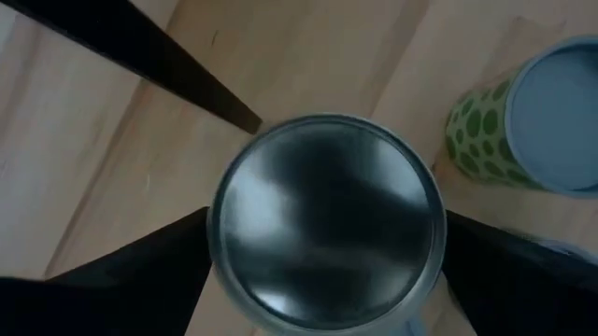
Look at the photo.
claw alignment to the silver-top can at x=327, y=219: left by 0.3 cm and up by 1.3 cm
